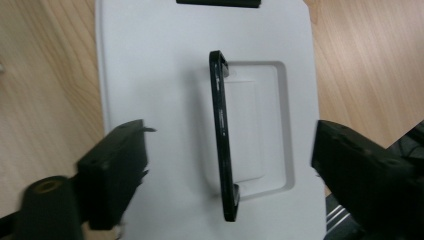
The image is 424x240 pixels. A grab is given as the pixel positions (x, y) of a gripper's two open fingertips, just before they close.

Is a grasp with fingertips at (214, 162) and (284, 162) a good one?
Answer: No

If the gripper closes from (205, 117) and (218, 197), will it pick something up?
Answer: No

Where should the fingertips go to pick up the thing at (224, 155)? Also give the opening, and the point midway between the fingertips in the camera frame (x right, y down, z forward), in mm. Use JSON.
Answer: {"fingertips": [[175, 134], [238, 127]], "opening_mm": 46, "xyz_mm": [-2, 8, 153]}

